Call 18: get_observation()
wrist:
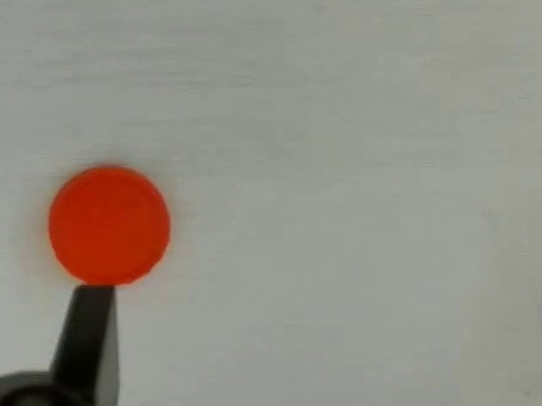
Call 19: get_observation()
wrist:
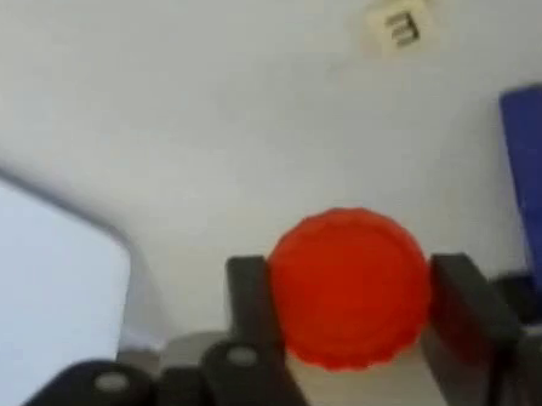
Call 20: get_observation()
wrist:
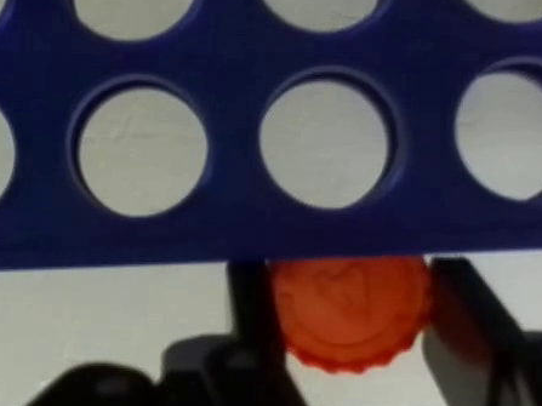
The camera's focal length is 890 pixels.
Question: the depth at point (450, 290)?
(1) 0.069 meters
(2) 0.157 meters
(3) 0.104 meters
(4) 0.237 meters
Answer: (2) 0.157 meters

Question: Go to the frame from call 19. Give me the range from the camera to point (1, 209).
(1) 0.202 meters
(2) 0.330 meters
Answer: (2) 0.330 meters

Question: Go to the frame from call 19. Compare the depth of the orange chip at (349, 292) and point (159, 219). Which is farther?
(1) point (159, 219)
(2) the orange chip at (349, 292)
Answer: (1) point (159, 219)

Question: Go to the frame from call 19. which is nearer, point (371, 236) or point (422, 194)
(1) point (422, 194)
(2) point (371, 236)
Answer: (2) point (371, 236)

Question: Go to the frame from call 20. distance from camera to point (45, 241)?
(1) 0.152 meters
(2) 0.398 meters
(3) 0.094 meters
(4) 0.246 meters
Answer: (1) 0.152 meters

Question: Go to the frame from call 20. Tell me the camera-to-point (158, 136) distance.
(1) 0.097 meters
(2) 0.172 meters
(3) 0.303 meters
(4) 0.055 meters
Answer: (3) 0.303 meters

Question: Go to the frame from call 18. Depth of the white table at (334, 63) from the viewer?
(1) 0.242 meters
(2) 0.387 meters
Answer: (1) 0.242 meters

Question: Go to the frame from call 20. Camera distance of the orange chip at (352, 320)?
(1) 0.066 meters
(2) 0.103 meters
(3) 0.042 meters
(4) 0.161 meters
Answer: (4) 0.161 meters

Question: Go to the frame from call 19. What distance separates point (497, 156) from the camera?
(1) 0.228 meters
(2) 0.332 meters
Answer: (2) 0.332 meters

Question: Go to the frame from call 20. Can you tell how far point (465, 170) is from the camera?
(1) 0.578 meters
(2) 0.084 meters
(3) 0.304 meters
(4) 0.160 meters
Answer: (4) 0.160 meters

